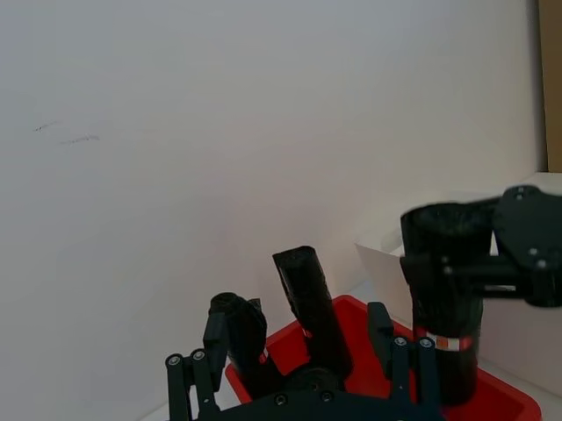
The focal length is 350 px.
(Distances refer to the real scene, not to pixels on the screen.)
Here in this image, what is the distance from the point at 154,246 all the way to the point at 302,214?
0.21 m

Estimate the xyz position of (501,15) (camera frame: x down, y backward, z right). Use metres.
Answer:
(-0.363, -0.653, 0.418)

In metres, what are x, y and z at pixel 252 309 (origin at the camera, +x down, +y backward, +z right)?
(0.105, -0.349, -0.030)

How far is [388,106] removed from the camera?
1.849 ft

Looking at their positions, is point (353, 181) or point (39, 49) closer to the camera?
point (39, 49)

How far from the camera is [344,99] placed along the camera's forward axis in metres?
0.53

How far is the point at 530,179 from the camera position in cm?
75.1

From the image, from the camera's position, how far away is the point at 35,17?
34.8cm

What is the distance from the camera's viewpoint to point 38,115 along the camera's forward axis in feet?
1.18

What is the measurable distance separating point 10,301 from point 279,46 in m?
0.44

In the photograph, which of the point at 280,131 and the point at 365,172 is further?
the point at 365,172

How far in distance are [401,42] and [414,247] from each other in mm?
461

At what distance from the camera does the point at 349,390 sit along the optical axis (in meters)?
0.39

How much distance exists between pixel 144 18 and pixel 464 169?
0.60 meters

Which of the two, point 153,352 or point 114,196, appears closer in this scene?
point 114,196

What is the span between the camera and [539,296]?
0.17 meters

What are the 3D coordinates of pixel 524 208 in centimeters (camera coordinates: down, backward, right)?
(0.2, -19.4, 13.7)

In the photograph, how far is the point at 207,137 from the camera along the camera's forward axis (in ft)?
1.45

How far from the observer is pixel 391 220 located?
1.748ft

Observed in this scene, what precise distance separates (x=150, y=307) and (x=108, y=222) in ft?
0.39

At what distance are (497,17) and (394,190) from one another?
15.67 inches

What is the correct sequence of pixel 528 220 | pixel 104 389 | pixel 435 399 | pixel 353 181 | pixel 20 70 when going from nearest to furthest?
pixel 435 399 → pixel 528 220 → pixel 20 70 → pixel 104 389 → pixel 353 181

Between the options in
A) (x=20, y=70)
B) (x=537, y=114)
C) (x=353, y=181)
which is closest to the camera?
(x=20, y=70)
